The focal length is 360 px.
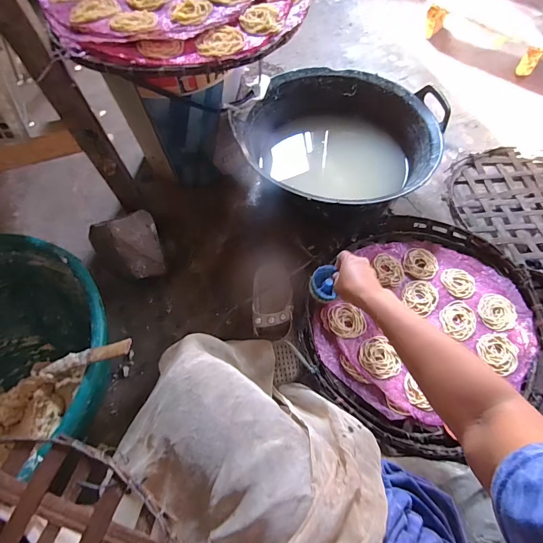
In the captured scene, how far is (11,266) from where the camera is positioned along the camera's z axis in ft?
2.322

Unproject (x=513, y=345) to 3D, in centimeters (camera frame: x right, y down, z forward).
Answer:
(42.9, 13.2, 60.9)

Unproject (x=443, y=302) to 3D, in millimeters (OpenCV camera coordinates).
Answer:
(330, 61, 666)

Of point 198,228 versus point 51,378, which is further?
point 198,228

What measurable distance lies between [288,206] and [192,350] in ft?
1.446

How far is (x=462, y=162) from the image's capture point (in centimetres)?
88.3

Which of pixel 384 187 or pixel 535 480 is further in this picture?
pixel 384 187

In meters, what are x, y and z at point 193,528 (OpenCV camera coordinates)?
(-0.094, 0.312, 0.429)

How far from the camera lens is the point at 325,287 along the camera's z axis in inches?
25.02

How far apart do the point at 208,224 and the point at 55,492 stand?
0.595 meters

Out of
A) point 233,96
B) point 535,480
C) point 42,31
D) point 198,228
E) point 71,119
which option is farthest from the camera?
point 198,228

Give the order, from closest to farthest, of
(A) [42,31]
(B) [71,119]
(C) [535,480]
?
(C) [535,480], (A) [42,31], (B) [71,119]

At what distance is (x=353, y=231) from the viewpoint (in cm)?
73.1

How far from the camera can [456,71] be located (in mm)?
1144

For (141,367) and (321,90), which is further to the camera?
(321,90)

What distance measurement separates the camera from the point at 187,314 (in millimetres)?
729

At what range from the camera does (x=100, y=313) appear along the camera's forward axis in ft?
1.862

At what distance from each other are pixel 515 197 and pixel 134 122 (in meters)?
0.902

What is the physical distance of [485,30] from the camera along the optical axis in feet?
3.607

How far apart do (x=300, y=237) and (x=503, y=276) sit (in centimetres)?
41.6

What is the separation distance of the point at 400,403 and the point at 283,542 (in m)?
0.294

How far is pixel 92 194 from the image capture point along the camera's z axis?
94.7cm

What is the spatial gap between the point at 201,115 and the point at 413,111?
47.3 cm
